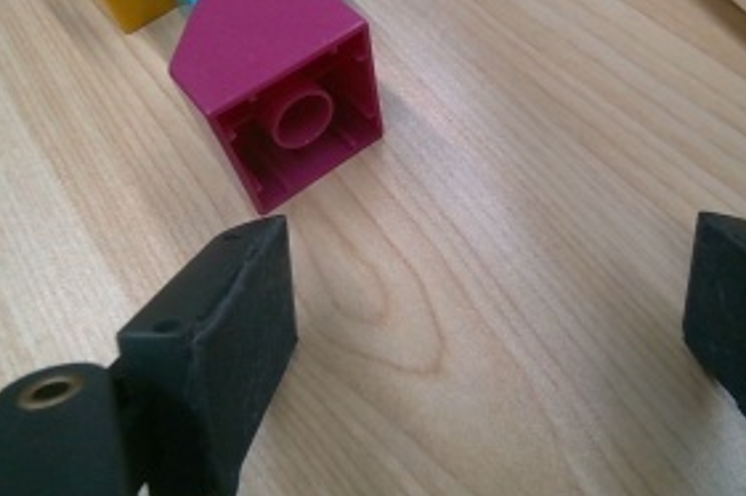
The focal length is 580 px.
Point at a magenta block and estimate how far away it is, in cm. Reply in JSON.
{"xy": [272, 57], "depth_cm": 9.3}
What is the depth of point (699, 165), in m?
0.121
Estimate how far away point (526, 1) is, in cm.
14.6
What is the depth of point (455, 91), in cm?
13.1
